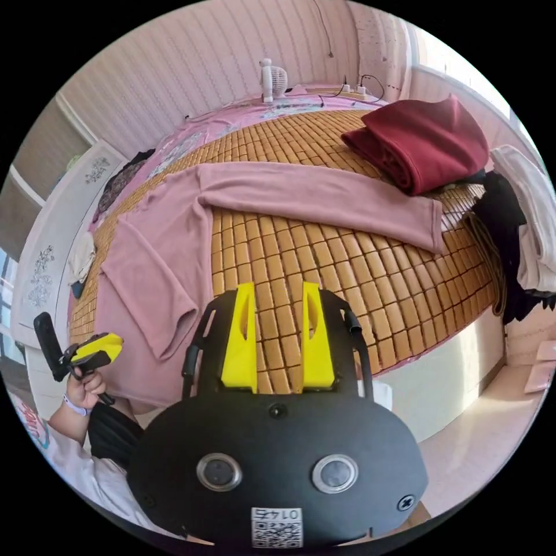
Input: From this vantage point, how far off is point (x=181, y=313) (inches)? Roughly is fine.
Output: About 9 in
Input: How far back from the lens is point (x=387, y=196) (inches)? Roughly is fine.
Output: About 9 in
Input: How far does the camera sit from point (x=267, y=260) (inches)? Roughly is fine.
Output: About 9 in
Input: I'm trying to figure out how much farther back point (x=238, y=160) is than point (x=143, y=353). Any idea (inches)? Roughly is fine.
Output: About 5 in
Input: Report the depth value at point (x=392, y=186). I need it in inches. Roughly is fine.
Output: About 9 in
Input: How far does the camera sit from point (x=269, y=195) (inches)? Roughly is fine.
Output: About 10 in
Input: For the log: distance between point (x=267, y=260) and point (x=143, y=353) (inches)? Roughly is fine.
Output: About 12 in
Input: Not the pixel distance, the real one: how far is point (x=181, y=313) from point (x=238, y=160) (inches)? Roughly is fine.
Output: About 16 in
